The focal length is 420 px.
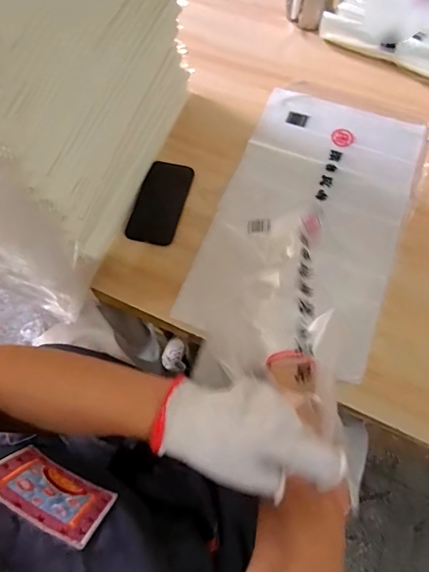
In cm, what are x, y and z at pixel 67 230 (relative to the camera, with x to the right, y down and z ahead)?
(-18.2, -6.9, 52.3)

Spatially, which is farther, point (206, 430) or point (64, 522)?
point (206, 430)

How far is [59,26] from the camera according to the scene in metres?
0.399

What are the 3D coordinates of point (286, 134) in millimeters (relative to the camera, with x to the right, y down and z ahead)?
(129, -270, 727)

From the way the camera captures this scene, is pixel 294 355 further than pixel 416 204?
No

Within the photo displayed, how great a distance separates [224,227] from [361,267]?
216 millimetres

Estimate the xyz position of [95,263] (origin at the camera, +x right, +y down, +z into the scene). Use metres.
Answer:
(-0.177, -0.034, 0.636)

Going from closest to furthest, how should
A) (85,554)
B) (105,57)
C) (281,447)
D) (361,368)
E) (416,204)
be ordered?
(85,554) → (281,447) → (105,57) → (361,368) → (416,204)

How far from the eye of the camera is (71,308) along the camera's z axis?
621 mm

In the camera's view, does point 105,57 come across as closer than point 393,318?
Yes

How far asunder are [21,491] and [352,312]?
17.07 inches

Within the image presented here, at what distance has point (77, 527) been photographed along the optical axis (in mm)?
277

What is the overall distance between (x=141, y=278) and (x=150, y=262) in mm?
29

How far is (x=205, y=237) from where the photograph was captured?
65.6 centimetres

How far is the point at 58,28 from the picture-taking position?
1.304ft

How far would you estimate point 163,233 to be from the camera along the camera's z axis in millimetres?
666

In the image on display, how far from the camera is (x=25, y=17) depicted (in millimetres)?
349

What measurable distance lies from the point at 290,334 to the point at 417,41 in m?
0.610

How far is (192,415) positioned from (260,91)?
643 millimetres

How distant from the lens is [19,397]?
0.350 m

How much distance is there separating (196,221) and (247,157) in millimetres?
154

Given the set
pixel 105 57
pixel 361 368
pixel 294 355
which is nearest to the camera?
pixel 294 355

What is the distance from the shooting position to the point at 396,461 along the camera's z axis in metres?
1.227
